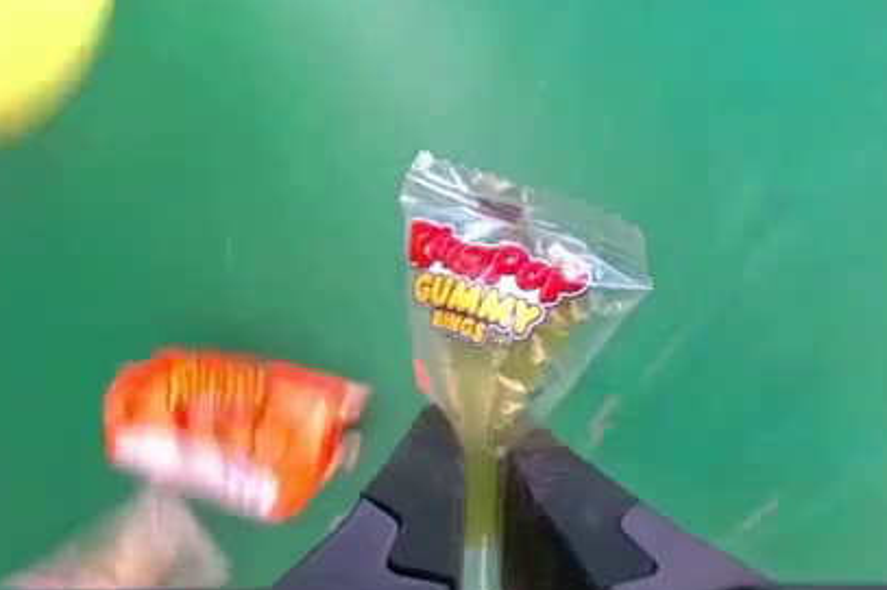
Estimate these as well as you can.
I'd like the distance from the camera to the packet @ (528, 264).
9.9cm
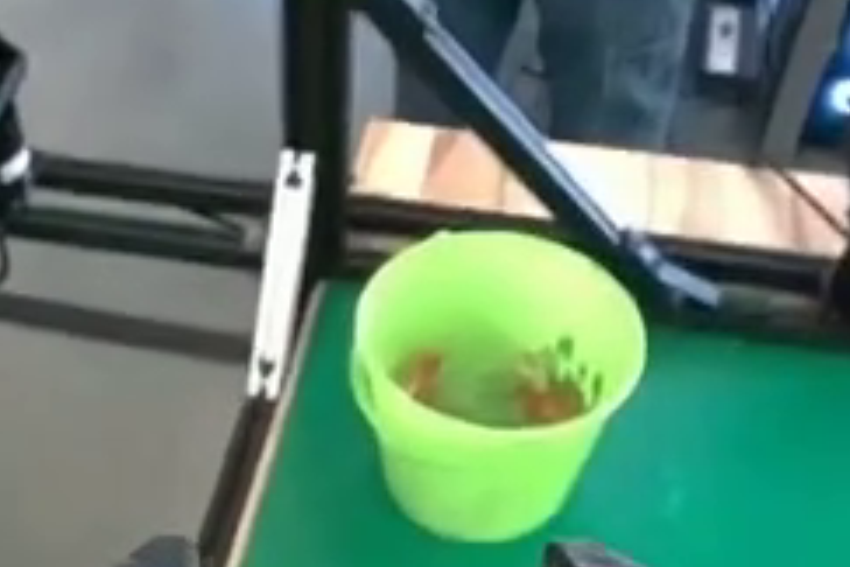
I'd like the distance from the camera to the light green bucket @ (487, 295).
64.8cm
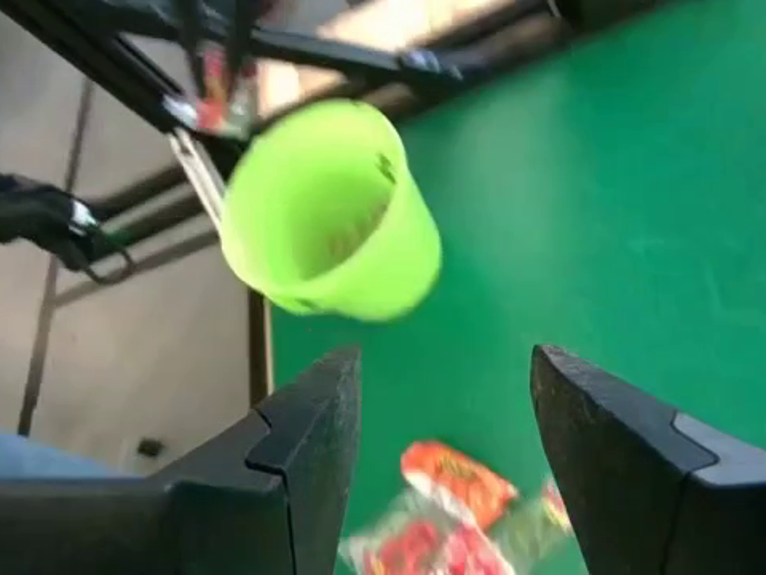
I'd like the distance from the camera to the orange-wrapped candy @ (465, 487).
33.5cm
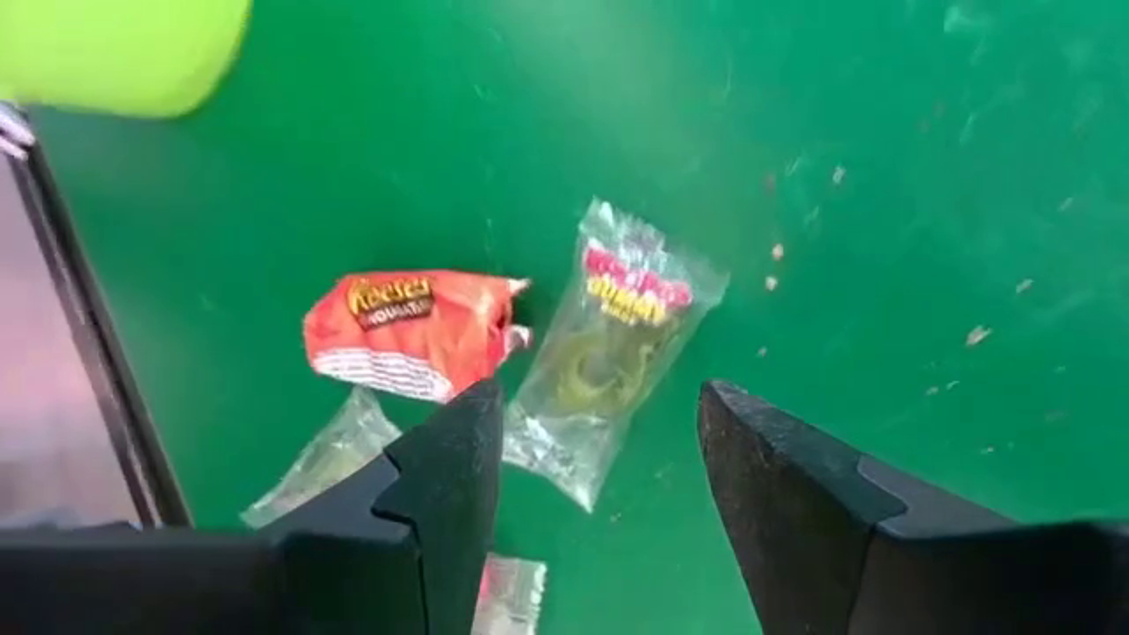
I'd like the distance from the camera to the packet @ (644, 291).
14.1cm
